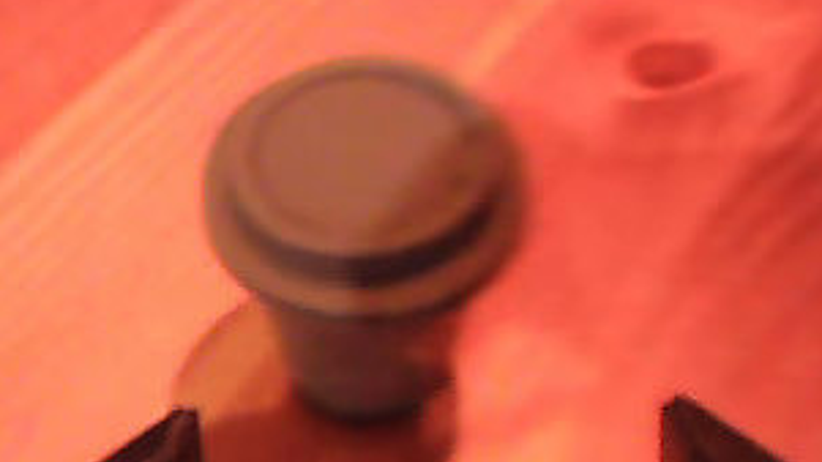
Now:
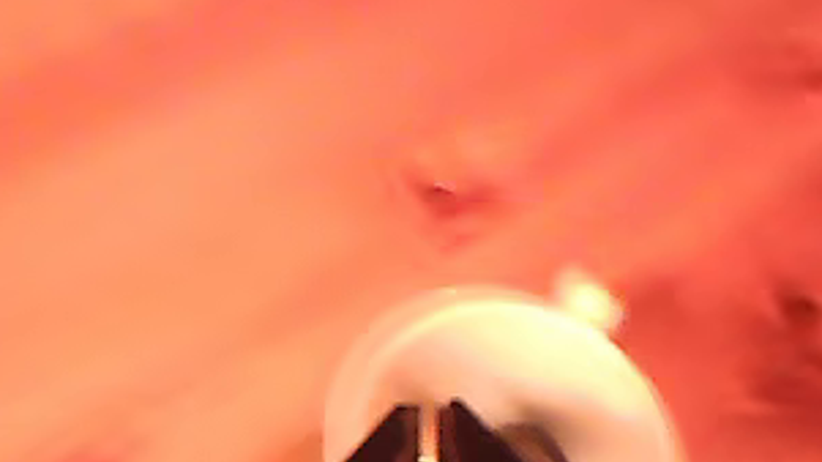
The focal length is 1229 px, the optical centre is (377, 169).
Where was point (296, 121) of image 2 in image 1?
out of view
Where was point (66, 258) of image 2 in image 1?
out of view
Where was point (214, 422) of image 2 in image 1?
out of view
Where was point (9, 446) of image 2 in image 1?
out of view
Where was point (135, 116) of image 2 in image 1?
out of view
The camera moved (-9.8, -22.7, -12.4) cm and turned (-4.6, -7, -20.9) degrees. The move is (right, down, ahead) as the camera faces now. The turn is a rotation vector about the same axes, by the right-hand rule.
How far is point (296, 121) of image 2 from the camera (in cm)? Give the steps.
Match in image 1: out of view, so can't triangulate
Estimated depth ≈ 43.8 cm
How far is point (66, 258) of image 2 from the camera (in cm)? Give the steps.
Match in image 1: out of view, so can't triangulate
Estimated depth ≈ 39.7 cm
